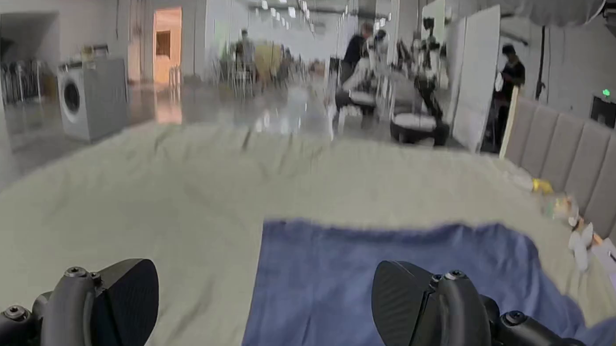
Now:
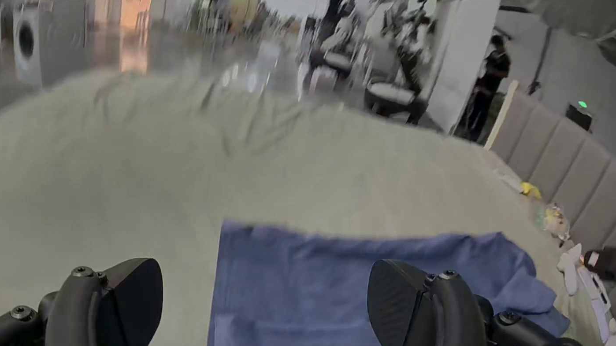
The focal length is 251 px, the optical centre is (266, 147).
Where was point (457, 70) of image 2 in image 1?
[474, 88]
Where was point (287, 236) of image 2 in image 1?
[311, 225]
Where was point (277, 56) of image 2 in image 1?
[306, 100]
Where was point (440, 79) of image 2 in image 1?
[460, 100]
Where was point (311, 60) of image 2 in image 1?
[337, 101]
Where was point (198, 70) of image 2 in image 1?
[232, 119]
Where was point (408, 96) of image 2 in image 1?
[431, 122]
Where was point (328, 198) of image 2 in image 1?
[344, 204]
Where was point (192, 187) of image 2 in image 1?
[242, 201]
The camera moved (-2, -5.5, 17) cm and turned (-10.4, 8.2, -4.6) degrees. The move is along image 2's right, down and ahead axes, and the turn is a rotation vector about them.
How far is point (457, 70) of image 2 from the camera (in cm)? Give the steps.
Match in image 1: (474, 88)
Lens distortion: too large to triangulate
Estimated depth ≈ 240.7 cm
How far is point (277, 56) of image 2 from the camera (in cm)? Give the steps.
Match in image 1: (306, 100)
Lens distortion: small
Corrected for the turn = (306, 100) rotated by (10.4, -8.2, 4.6) degrees = (276, 54)
Shift in y = 54 − 56 = -2 px, too small to triangulate
Estimated depth ≈ 478.3 cm
